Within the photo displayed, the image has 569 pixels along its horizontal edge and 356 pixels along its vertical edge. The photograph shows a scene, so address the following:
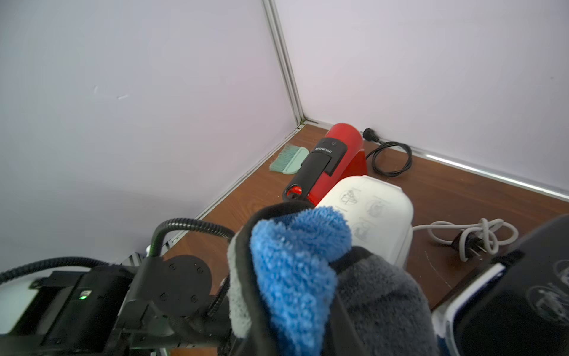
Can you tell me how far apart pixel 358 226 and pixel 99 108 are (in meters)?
0.580

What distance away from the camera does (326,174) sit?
33.3cm

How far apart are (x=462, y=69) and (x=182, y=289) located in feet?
1.898

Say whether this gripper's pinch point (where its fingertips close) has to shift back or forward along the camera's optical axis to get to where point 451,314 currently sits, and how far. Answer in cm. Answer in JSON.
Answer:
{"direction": "forward", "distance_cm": 4.9}

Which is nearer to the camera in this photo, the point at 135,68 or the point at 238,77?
the point at 135,68

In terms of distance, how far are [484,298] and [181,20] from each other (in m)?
0.694

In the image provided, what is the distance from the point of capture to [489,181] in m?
0.453

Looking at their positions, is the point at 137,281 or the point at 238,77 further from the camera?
the point at 238,77

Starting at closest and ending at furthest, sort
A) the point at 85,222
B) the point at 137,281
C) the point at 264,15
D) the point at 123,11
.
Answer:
the point at 137,281
the point at 123,11
the point at 85,222
the point at 264,15

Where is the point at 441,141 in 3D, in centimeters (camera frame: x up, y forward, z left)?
(9.2, 51.8, -38.7)

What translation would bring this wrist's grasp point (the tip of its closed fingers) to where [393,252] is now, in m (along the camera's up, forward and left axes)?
(-0.013, 0.091, -0.094)

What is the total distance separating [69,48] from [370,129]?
0.737 metres

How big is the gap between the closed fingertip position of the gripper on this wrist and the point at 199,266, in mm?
162

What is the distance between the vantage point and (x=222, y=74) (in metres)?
0.594

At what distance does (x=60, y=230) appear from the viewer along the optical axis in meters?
0.474

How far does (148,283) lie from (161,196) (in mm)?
486

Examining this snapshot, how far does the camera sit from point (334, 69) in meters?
0.602

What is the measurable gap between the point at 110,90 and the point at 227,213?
0.393 metres

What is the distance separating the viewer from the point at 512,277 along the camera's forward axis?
149mm

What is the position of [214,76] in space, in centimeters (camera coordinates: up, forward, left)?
(27.9, 57.9, 22.7)

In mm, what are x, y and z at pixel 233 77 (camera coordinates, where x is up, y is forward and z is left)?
(295, 619, 184)

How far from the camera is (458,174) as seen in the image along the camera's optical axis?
0.485 metres

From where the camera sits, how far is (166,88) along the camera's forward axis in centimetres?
51.1

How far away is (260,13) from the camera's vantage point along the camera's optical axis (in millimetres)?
607

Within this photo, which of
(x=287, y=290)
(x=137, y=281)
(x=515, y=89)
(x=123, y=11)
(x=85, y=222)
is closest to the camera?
(x=287, y=290)

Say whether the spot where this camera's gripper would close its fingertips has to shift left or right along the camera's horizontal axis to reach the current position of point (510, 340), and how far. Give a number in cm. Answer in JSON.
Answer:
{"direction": "right", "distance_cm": 14.6}

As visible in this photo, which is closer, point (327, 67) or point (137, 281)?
point (137, 281)
